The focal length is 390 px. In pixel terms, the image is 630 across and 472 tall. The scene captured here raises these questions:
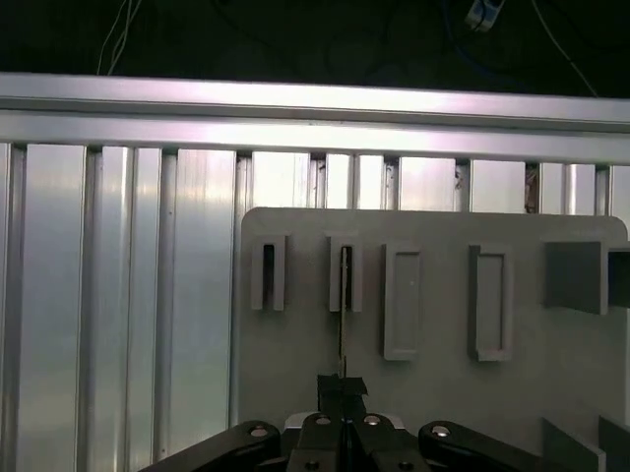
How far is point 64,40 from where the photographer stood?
101.9 centimetres

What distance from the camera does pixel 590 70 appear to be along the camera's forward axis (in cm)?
107.6

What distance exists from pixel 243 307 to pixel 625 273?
19.5cm

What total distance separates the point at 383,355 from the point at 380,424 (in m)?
0.09

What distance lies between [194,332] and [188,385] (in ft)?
0.09

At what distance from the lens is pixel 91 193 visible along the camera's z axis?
209 millimetres

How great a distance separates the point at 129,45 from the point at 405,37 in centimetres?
73.7

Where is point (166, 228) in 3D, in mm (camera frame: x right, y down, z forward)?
(-79, -7, 210)

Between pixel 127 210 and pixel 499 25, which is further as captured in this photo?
pixel 499 25

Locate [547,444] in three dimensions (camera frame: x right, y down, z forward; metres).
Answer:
(0.122, 0.106, 0.201)

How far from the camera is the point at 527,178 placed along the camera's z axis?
0.716ft

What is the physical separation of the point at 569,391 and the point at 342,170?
0.17 metres

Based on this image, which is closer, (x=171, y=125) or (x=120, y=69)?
(x=171, y=125)

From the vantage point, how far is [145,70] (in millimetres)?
1025

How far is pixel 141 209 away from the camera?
0.21m

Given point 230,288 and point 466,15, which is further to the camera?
point 466,15

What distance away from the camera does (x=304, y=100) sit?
8.25 inches

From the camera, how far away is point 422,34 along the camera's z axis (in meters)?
1.05

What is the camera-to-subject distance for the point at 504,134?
8.48 inches

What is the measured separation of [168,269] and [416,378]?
0.471 ft

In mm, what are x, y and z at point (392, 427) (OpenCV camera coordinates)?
(23, 53, 111)
